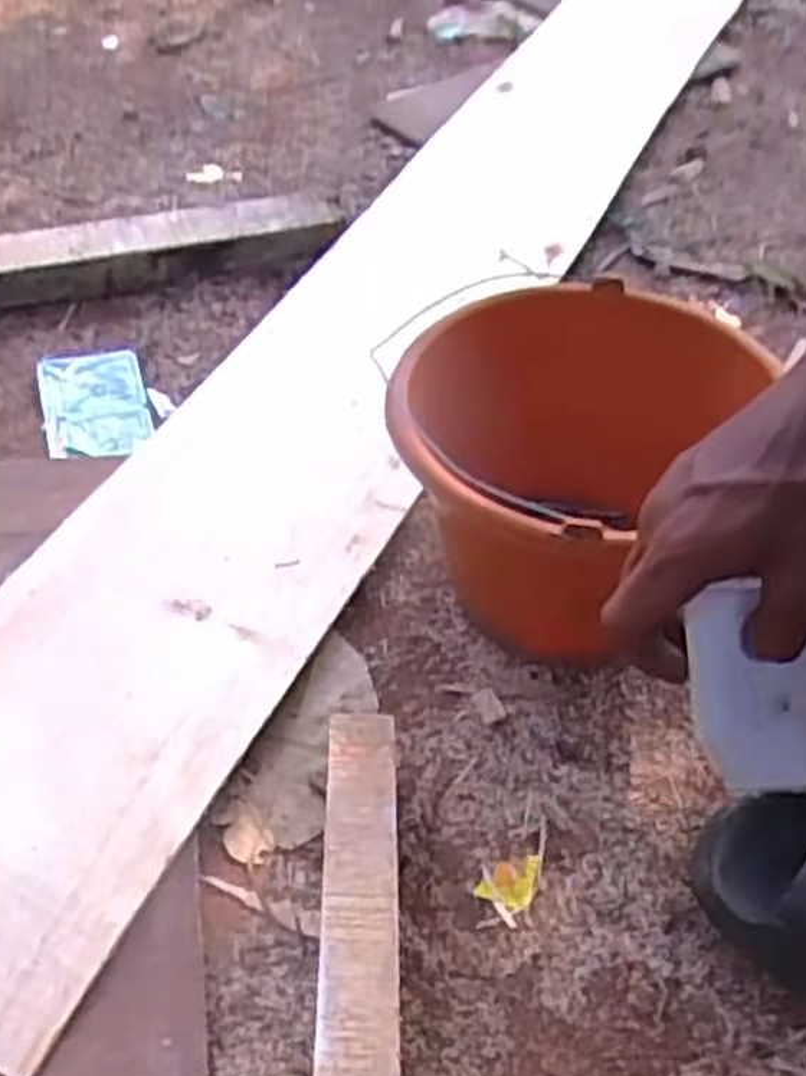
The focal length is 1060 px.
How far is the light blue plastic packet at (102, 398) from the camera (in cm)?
87.7
